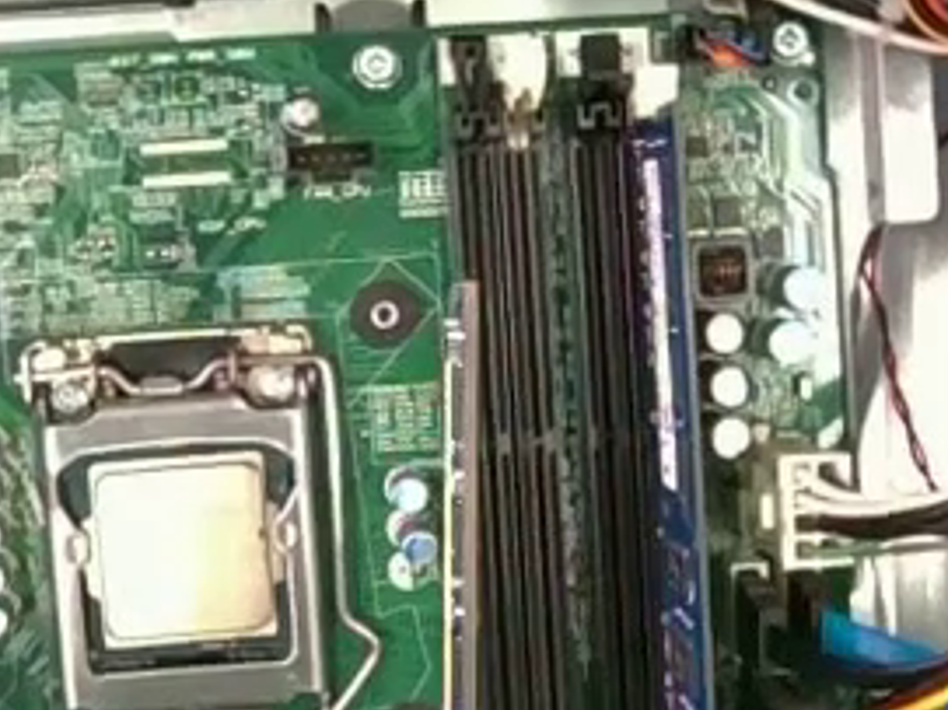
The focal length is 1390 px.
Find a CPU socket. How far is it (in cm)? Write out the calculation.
Pixel: (187, 438)
Opposite edges: (55, 545), (333, 520)
Size in pixels = √((333 - 55)² + (545 - 520)²) = 279 px
Actual size ≈ 4.8 cm
Distance = focal length × actual size / size in pixels = 1390 × 4.8 / 279 = 23.9 cm
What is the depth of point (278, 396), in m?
0.242
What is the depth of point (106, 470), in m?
0.239
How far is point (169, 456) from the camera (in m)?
0.239
